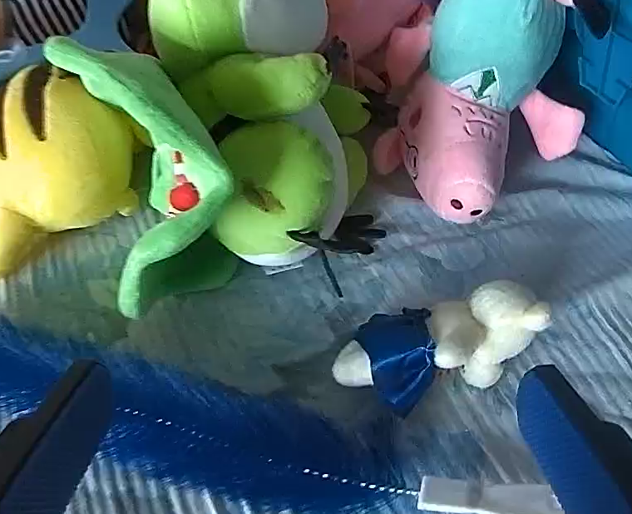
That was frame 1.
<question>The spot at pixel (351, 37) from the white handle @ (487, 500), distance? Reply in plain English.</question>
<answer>The actual distance between the spot at pixel (351, 37) and the white handle @ (487, 500) is close to 30.5 cm.</answer>
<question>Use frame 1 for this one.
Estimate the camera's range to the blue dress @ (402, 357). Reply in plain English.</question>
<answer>From where the picture was taken, the blue dress @ (402, 357) is about 23.4 cm away.</answer>
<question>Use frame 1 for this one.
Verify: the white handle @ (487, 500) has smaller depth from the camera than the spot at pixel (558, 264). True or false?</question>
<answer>True.</answer>
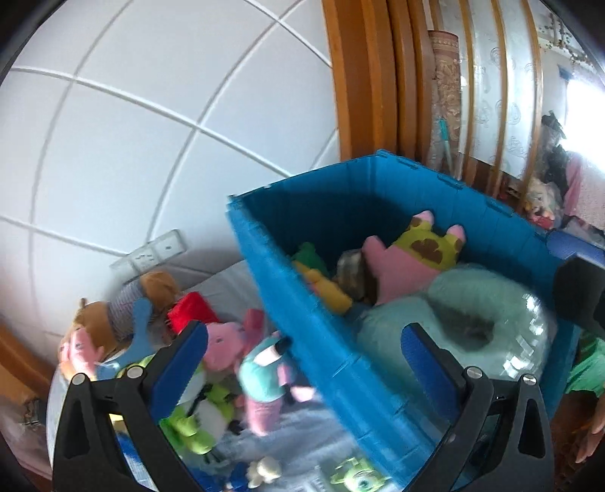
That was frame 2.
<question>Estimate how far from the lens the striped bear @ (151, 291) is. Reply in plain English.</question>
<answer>The image puts the striped bear @ (151, 291) at a depth of 52.0 cm.</answer>
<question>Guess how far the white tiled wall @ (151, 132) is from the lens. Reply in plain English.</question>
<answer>The white tiled wall @ (151, 132) has a depth from the camera of 44.1 cm.</answer>
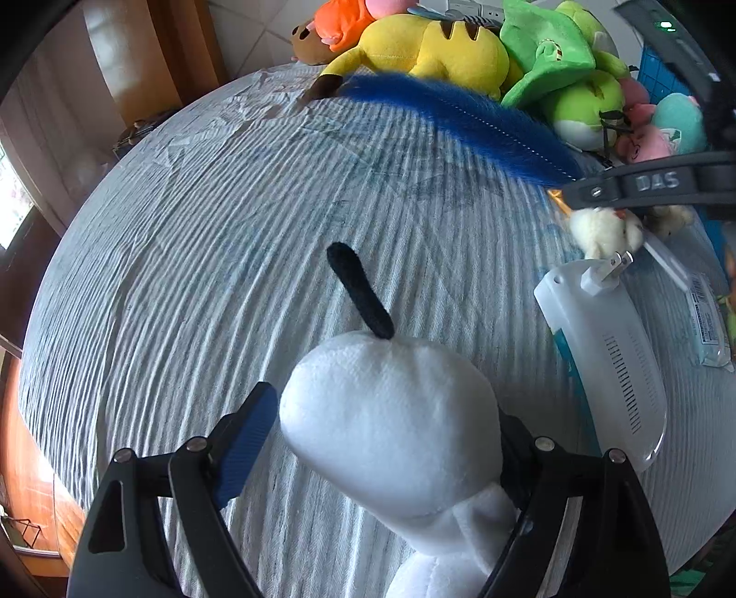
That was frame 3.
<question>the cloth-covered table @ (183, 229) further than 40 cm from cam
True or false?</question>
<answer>False.</answer>
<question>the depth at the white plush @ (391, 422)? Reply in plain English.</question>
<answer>The distance from the camera to the white plush @ (391, 422) is 6.5 cm.</answer>
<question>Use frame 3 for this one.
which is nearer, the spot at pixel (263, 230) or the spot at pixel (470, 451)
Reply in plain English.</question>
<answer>Of the spot at pixel (263, 230) and the spot at pixel (470, 451), the lower depth value goes to the spot at pixel (470, 451).</answer>
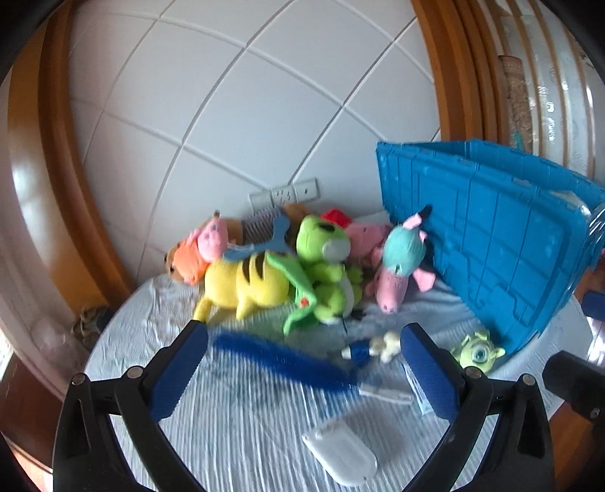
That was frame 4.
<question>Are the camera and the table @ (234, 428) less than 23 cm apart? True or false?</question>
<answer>False.</answer>
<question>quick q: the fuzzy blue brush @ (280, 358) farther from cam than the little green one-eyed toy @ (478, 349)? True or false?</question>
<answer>True.</answer>
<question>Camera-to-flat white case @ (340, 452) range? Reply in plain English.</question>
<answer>From where the picture was taken, the flat white case @ (340, 452) is about 22.8 cm away.</answer>
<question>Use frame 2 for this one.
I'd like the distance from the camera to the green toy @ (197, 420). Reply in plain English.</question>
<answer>The green toy @ (197, 420) is at a depth of 27.3 cm.</answer>
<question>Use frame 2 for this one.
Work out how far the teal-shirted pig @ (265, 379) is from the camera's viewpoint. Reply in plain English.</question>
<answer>In camera coordinates, the teal-shirted pig @ (265, 379) has a depth of 30.0 cm.</answer>
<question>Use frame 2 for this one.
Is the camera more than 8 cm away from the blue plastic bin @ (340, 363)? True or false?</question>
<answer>True.</answer>
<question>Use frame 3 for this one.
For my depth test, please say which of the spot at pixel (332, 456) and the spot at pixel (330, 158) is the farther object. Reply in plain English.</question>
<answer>Between the spot at pixel (332, 456) and the spot at pixel (330, 158), the object deeper in the scene is the spot at pixel (330, 158).</answer>
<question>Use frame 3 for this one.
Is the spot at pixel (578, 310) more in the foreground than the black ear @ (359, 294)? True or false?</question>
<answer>False.</answer>
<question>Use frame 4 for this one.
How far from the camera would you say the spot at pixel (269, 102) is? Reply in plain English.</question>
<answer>The camera sees the spot at pixel (269, 102) at a depth of 66.7 cm.</answer>
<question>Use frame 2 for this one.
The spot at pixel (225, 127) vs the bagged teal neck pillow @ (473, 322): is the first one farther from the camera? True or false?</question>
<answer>True.</answer>
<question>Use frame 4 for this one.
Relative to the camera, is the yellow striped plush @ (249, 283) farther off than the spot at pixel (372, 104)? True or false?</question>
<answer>False.</answer>
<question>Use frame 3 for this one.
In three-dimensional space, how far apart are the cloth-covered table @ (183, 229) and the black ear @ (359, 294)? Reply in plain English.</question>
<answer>The segment joining the cloth-covered table @ (183, 229) and the black ear @ (359, 294) has a length of 19.5 cm.</answer>
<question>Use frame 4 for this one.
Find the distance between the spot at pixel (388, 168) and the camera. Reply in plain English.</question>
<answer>The image puts the spot at pixel (388, 168) at a depth of 53.9 cm.</answer>
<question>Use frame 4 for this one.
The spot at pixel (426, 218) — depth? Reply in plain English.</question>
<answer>Looking through the camera, the spot at pixel (426, 218) is about 42.5 cm away.</answer>
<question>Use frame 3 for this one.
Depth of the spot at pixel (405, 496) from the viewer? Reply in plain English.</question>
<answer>The range from the camera to the spot at pixel (405, 496) is 6.1 cm.</answer>
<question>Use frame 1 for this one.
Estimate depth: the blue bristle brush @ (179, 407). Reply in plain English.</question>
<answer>The distance from the camera to the blue bristle brush @ (179, 407) is 24.5 cm.</answer>
